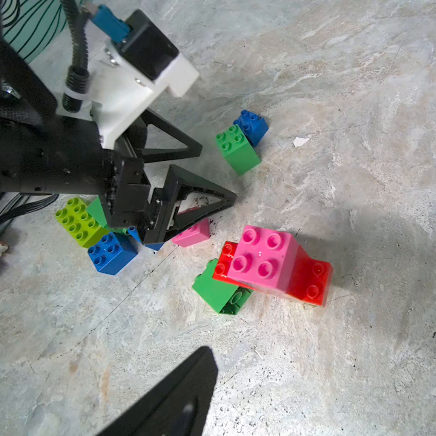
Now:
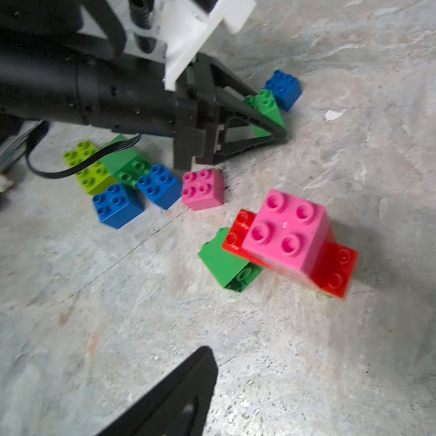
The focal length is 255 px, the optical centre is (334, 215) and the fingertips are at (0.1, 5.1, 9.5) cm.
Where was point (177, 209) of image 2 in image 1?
[168, 248]
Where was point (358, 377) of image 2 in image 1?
[347, 372]
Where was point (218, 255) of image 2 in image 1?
[210, 284]
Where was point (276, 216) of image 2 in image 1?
[252, 247]
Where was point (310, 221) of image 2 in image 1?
[280, 248]
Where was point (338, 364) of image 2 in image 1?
[328, 364]
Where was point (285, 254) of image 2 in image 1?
[262, 278]
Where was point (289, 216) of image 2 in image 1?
[262, 246]
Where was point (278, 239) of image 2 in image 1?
[255, 266]
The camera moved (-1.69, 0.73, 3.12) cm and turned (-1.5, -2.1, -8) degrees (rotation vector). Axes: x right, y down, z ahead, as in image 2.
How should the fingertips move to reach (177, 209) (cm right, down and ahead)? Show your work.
Match in image 1: (168, 248)
Lens distortion: small
With the camera's turn undone = (168, 248) rotated by (1.5, 2.1, 8) degrees = (179, 218)
Disparity in y = 218 − 209 = 9 px, too small to triangulate
Depth ≈ 26.6 cm
Right of the camera = (x − centre x) × depth ÷ focal length = (177 − 334) × 26.6 ÷ 255 = -16.4 cm
Down from the camera = (y − centre y) × depth ÷ focal length = (209 − 215) × 26.6 ÷ 255 = -0.6 cm
Offset = (right, down, depth) − fingertips = (-16.4, -0.6, 26.6) − (0.1, 5.1, 9.5) = (-16.5, -5.7, 17.1) cm
Between the fingers? no
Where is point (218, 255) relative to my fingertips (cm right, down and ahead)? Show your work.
Match in image 1: (210, 284)
Lens distortion: small
With the camera's turn undone = (210, 284) rotated by (1.5, 2.1, 8) degrees = (214, 259)
Disparity in x = 214 − 218 = -4 px, too small to triangulate
Depth ≈ 21.0 cm
Right of the camera ≈ -9.6 cm
Down from the camera ≈ 3.1 cm
Offset = (right, down, depth) − fingertips = (-9.6, 3.1, 21.0) − (0.1, 5.1, 9.5) = (-9.7, -2.0, 11.5) cm
Between the fingers? no
